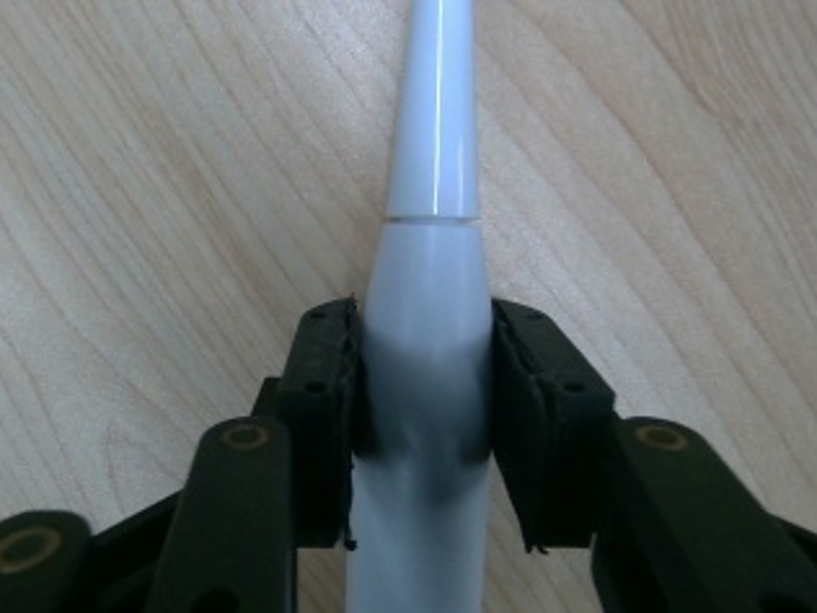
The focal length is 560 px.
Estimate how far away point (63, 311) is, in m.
0.110
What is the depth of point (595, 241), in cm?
10.7
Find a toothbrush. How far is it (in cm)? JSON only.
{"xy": [422, 459], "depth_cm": 8.3}
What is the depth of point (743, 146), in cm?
10.4
